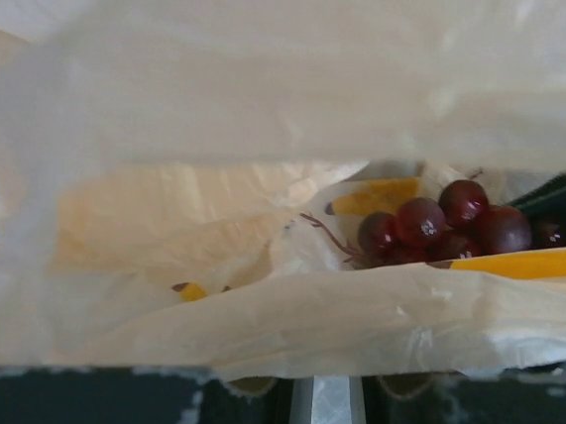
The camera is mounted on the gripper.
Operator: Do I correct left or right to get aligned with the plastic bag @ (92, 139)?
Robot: Left.
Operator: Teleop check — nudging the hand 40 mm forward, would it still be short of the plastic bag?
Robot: Yes.
